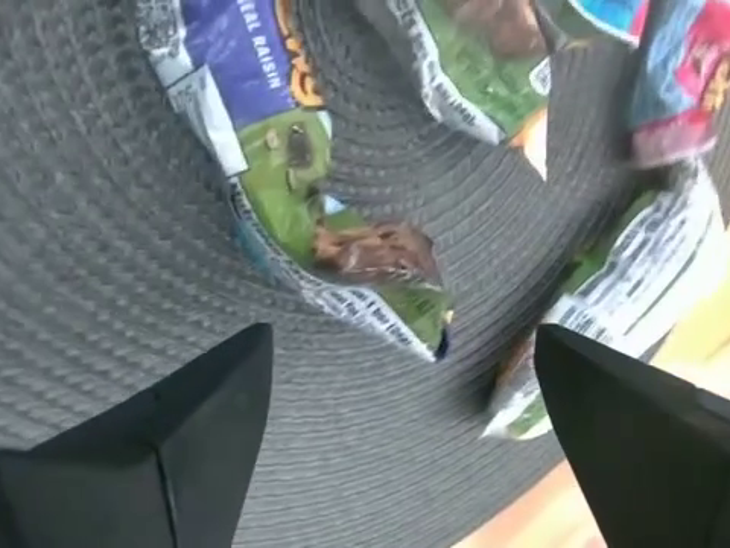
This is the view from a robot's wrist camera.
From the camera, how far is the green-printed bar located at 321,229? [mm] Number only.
103
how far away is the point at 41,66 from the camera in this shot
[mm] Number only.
95
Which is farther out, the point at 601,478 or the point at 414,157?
point at 414,157
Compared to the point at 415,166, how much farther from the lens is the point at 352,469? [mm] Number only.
22
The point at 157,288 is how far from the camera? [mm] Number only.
118
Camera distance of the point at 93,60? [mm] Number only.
99
